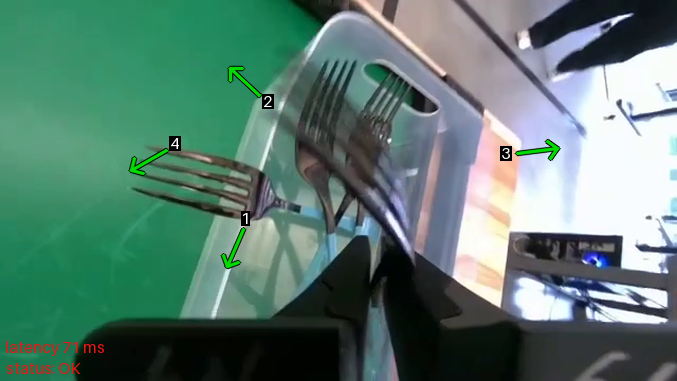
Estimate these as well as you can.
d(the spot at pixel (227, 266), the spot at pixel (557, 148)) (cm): 266.6
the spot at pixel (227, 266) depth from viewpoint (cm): 18.5
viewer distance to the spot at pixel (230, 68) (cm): 20.2
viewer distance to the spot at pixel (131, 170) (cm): 16.9
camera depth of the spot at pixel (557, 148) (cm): 234.3
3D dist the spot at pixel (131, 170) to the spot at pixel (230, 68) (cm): 8.0
